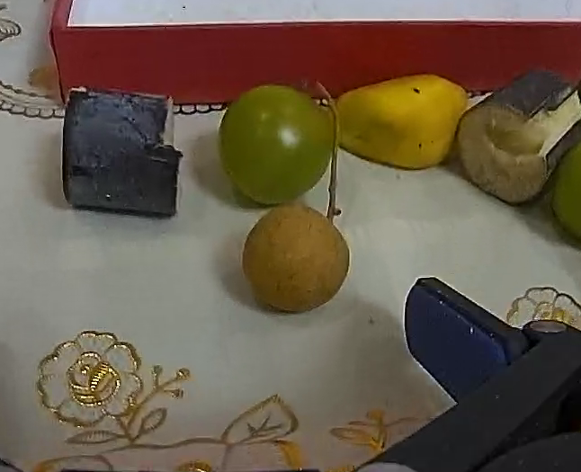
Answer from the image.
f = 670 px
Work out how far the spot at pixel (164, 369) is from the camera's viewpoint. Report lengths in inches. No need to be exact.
6 in
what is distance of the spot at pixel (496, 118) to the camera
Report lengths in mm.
200 mm
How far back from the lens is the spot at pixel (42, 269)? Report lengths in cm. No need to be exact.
18 cm
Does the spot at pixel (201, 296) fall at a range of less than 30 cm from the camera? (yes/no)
yes
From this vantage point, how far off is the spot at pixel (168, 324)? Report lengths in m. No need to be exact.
0.17 m
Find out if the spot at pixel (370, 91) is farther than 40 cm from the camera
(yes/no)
no
